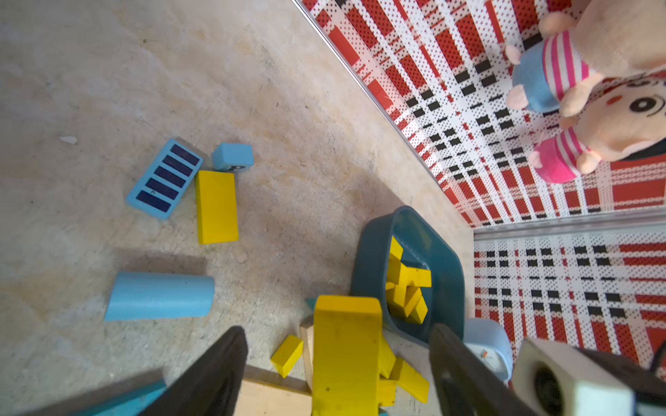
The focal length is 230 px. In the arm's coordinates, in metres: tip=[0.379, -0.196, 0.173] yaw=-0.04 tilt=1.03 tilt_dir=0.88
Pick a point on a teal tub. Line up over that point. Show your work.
Teal tub: at (370, 252)
Spot straight below the gripper: (336, 337)
Offset right in the picture ≈ 0.184 m
Offset up in the picture ≈ 0.053 m
Picture right, in the arm's axes = (cos(yaw), sin(yaw)) = (cos(-0.04), sin(-0.04)) = (0.999, -0.040)
Picture up, in the arm's axes = (-sin(yaw), cos(yaw)) = (0.040, 0.999)
Move = offset right × picture right + offset up × picture up = 0.184 × (0.999, -0.040) + 0.053 × (0.040, 0.999) = (0.186, 0.046) m
New position = tip + move = (0.379, -0.196) + (0.186, 0.046) = (0.565, -0.150) m
Distance to move = √(0.186² + 0.046²) = 0.192 m
Lined up before moving (within 0.02 m)? 0.192 ≥ 0.02, so no
